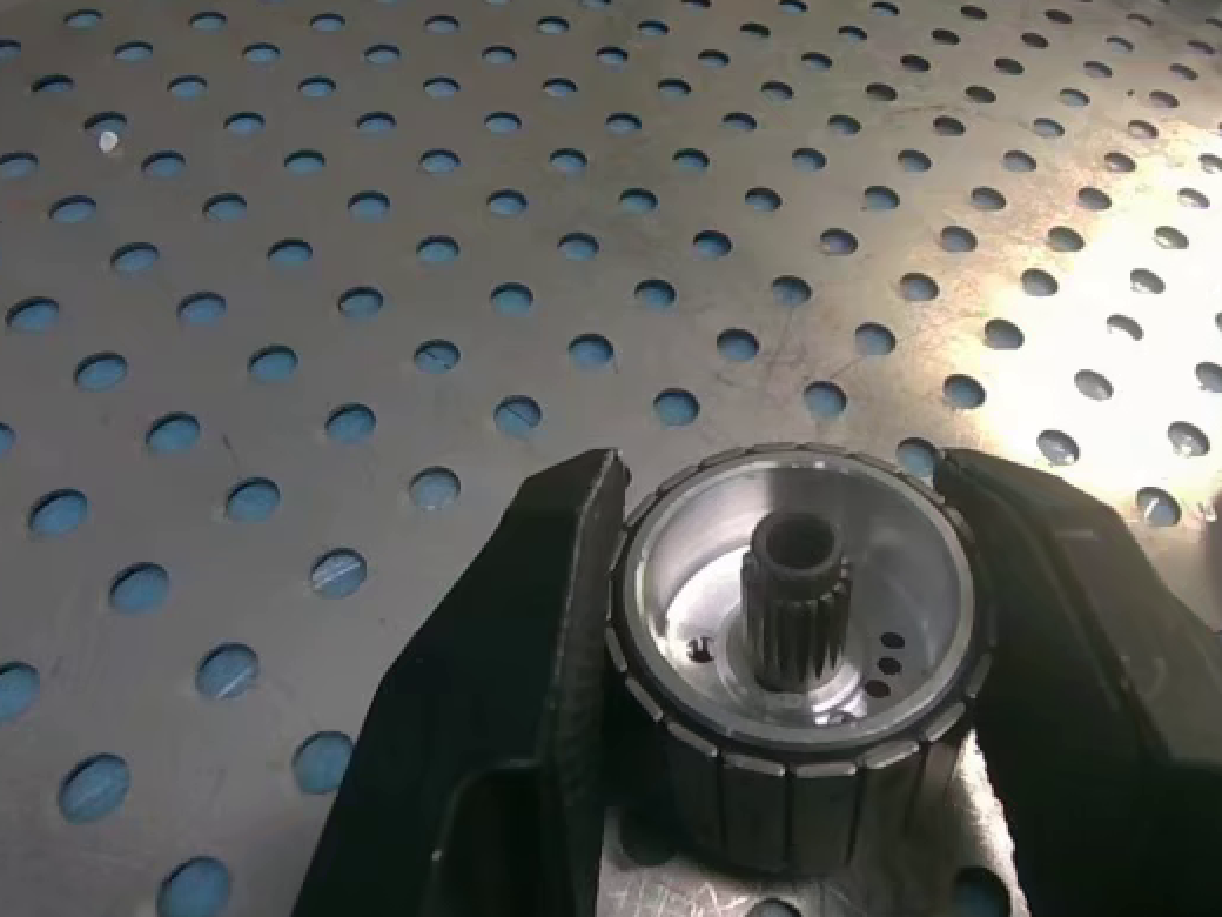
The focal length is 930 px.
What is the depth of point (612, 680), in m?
0.09
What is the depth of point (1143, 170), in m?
0.18
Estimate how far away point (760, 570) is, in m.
0.09
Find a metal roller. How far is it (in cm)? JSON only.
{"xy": [797, 650], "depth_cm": 9.0}
